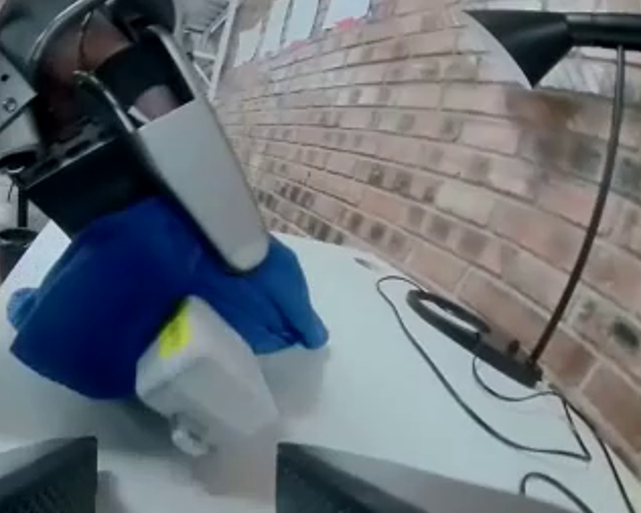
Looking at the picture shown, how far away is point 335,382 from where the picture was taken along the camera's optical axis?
0.211 meters

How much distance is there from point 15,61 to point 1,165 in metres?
0.046

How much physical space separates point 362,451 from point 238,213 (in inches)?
5.67

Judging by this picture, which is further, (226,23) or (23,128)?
(226,23)

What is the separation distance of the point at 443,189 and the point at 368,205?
0.619 feet

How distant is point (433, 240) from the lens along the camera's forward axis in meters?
0.607

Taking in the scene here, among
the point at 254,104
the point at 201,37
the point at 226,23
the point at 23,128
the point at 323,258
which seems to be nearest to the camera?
the point at 23,128

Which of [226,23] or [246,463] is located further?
[226,23]

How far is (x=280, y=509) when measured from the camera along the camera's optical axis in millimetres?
75

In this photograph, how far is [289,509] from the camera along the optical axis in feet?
0.236

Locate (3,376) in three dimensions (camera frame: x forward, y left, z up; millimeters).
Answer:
(80, 137, -55)

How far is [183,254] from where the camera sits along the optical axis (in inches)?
4.55

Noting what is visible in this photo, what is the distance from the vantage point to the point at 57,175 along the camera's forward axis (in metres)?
0.104

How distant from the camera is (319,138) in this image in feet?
3.050

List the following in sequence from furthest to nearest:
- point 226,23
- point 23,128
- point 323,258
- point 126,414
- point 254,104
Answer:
point 226,23 > point 254,104 > point 323,258 > point 126,414 > point 23,128

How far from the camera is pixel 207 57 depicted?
1779 mm

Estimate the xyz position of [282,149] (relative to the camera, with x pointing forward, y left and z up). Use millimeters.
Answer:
(1098, 118, 387)

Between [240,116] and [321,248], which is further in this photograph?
[240,116]

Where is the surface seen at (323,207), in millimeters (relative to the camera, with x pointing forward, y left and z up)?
(874, -11, 133)

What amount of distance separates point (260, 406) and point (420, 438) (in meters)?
0.144

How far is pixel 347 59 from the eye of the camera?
85.6 centimetres

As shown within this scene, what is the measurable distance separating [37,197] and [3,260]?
1.567 meters

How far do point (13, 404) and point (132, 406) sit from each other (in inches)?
2.19
